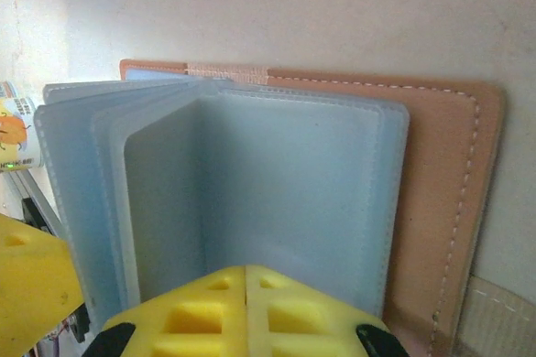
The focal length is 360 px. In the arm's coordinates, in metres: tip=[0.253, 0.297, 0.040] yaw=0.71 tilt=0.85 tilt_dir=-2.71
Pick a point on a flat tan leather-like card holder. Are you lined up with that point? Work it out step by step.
Flat tan leather-like card holder: at (444, 210)
Where the gripper would land, going straight down: (299, 255)
Offset right in the image: about 0.036 m
Offset up in the image: about 0.025 m
Image right, in the arm's axes = (cos(yaw), sin(yaw)) = (cos(0.71), sin(0.71)) = (0.758, 0.652)
Image up, in the arm's axes = (-sin(yaw), cos(yaw)) = (-0.652, 0.758)
Move = offset right * image right + offset up * image up = 0.036 * (0.758, 0.652) + 0.025 * (-0.652, 0.758) = (0.011, 0.042) m
Goal = tip + move = (0.253, 0.297) + (0.011, 0.042) = (0.264, 0.339) m
Length of the move = sqrt(0.011^2 + 0.042^2) = 0.043 m
Lined up (within 0.02 m)? 0.043 >= 0.02, so no
